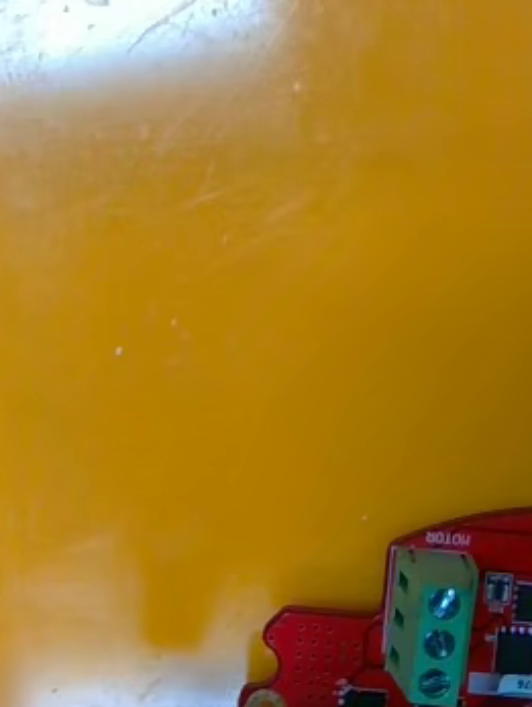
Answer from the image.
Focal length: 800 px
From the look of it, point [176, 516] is 114 millimeters from the camera.
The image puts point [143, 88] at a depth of 103 millimeters.
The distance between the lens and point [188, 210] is 105 millimeters.
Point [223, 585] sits 116 millimeters from the camera.
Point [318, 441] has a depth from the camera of 110 millimeters.
